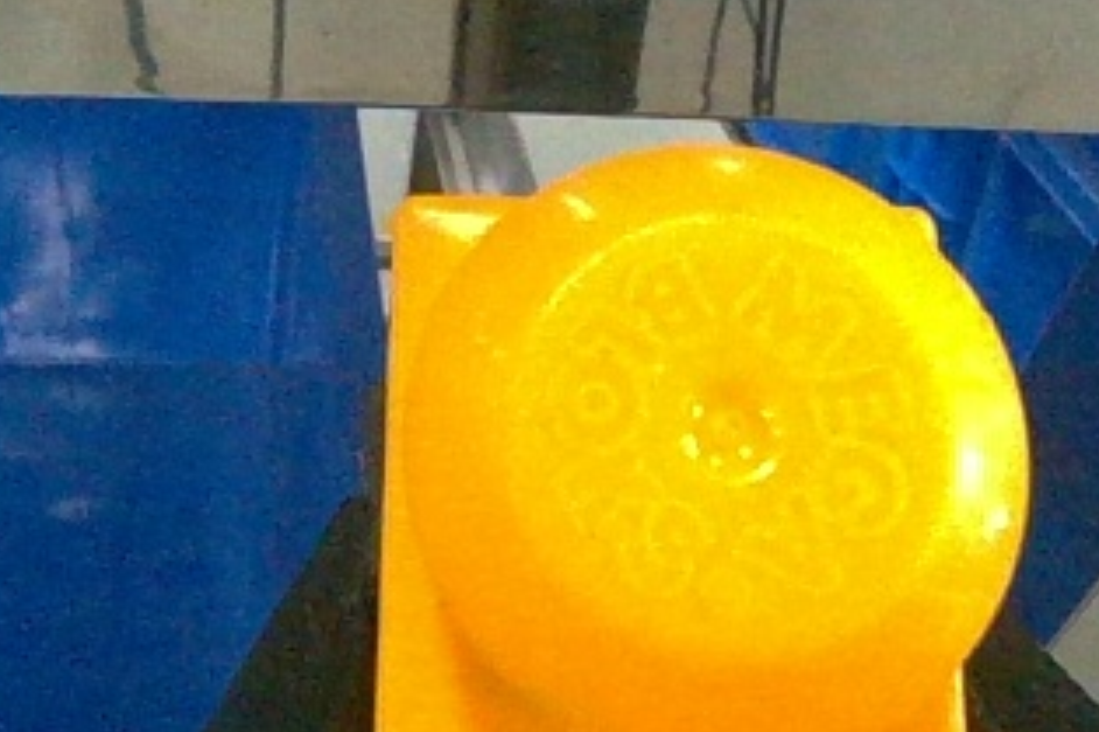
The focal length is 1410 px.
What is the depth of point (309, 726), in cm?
6.6
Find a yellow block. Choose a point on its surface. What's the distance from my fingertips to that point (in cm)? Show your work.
Where the fingertips would meet: at (599, 549), depth ~ 10.0 cm
Yellow block: at (705, 523), depth ~ 6.4 cm
Ahead = object depth - fingertip depth = 6.4 - 10.0 = -3.6 cm
Right of the fingertips ~ 0.2 cm
Down from the fingertips ~ -0.9 cm
Total distance = sqrt(ahead**2 + right**2 + down**2) = sqrt((-3.6)**2 + 0.2**2 + (-0.9)**2) = 3.7 cm
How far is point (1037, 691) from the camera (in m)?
0.070
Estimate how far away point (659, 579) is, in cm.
6.3
